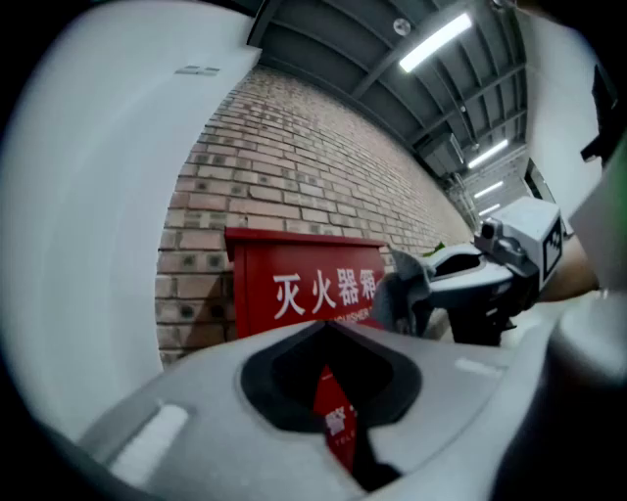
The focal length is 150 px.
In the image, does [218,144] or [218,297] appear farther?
[218,144]

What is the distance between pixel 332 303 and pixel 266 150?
2.102 feet

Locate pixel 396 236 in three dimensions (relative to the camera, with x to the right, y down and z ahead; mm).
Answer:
(470, -75, 837)

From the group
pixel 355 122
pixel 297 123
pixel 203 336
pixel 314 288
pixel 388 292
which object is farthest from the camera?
pixel 355 122

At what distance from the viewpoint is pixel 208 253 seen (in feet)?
1.111

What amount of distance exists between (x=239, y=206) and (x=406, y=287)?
1.540 feet

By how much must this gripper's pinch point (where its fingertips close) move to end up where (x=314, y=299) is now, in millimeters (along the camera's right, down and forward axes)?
(-14, 31, 125)

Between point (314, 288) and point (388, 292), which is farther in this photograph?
point (314, 288)

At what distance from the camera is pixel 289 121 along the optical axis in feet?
2.272

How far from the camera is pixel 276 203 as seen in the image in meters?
0.490

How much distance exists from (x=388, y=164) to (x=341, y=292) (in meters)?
1.455

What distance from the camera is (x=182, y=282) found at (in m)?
0.285

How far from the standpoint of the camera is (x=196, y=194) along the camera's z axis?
356 millimetres

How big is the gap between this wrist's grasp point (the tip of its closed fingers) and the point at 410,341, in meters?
0.062

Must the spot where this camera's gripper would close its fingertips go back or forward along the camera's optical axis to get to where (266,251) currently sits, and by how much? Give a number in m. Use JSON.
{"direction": "forward", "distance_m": 0.111}

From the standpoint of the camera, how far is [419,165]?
227.6 cm

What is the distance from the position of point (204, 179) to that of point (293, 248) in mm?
413

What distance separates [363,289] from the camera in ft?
0.978

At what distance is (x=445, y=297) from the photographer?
0.112 m

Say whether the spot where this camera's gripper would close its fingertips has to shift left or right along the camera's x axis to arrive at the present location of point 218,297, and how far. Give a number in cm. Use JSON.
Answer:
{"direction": "left", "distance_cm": 25.8}

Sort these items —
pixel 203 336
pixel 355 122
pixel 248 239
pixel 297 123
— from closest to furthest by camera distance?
1. pixel 248 239
2. pixel 203 336
3. pixel 297 123
4. pixel 355 122

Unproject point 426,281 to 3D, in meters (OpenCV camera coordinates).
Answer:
(0.096, 0.029, 0.114)

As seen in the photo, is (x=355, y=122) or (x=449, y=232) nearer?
(x=355, y=122)

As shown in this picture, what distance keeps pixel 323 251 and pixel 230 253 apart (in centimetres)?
18.4

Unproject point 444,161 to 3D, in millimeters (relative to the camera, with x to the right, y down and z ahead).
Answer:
(2573, -1785, 2228)

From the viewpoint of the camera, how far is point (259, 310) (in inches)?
7.39

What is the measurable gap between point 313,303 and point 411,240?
0.994m
